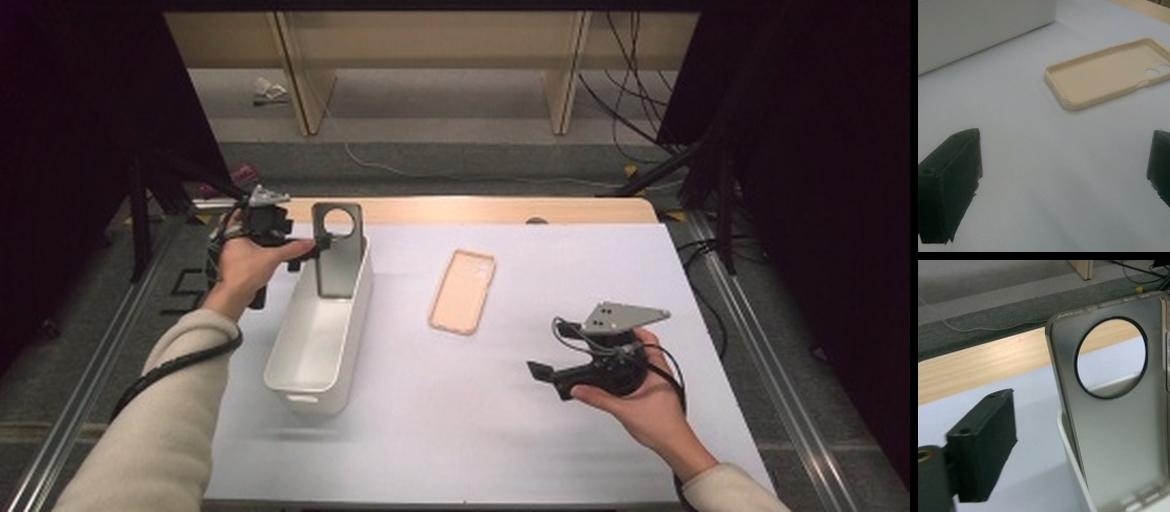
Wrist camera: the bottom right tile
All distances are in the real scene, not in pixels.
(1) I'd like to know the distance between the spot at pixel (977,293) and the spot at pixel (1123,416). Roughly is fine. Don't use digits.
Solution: one hundred seventy-one centimetres
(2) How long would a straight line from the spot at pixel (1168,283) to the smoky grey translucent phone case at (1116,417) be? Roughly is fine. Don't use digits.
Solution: one hundred forty-three centimetres
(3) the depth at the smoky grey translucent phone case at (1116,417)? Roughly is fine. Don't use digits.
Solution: fifteen centimetres
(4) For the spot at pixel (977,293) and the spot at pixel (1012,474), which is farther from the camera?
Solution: the spot at pixel (977,293)
